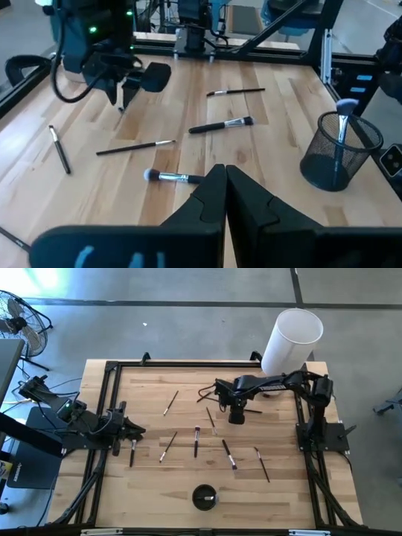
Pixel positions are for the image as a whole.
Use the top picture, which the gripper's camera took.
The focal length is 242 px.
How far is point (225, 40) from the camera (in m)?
0.775
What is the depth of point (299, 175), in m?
0.409
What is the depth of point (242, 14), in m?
3.443
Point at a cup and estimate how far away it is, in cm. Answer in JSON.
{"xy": [336, 151], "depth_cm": 34.2}
